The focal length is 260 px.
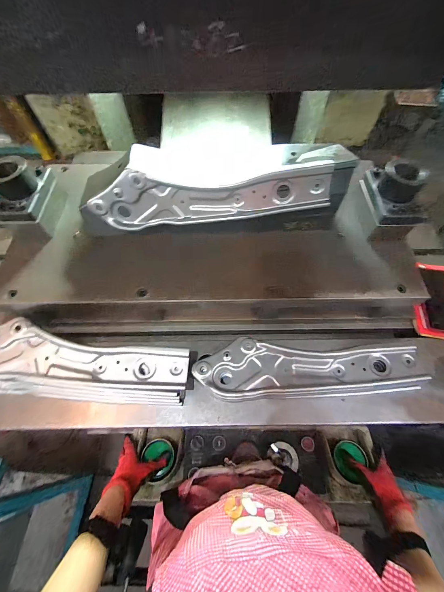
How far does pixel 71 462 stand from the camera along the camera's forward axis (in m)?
1.317

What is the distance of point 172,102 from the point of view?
1.091m

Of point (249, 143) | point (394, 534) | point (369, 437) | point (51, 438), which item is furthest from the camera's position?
point (51, 438)

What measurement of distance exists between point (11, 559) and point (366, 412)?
102.8cm

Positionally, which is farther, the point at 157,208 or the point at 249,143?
the point at 249,143

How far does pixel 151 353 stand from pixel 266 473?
31.2cm

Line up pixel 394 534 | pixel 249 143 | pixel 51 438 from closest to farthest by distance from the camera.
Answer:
1. pixel 394 534
2. pixel 249 143
3. pixel 51 438

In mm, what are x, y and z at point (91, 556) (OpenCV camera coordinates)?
(-183, 365, 383)

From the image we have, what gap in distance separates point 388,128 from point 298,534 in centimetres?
108.7

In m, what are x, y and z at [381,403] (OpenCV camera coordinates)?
(0.320, 0.214, 0.526)

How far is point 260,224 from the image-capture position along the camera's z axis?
656 millimetres

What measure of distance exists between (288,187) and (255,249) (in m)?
0.231

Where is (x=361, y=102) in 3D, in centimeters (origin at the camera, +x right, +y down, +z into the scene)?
(40.5, -56.4, 72.9)

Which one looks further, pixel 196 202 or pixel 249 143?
pixel 249 143

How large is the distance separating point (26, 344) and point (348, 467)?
2.282 ft

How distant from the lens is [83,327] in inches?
23.22

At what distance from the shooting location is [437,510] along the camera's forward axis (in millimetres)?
1077

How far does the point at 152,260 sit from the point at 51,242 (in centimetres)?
21.4

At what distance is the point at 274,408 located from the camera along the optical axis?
52.3 centimetres

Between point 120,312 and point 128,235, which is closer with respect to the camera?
point 120,312

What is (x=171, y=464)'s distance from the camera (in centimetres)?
56.4

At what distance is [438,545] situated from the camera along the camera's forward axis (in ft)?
3.658

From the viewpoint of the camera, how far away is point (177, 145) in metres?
1.064
